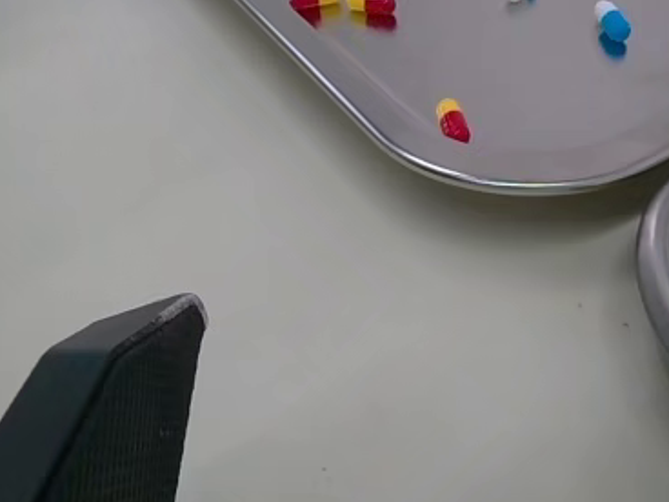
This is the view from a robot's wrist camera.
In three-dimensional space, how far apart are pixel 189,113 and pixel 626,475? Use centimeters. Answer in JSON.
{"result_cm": 17.3}
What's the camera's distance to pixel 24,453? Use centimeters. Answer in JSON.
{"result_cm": 6.2}
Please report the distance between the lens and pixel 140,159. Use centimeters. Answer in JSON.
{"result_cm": 22.5}
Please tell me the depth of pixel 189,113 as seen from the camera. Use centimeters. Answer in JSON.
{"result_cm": 23.9}
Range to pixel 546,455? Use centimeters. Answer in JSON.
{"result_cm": 13.9}
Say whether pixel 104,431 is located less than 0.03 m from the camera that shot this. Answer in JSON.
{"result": false}
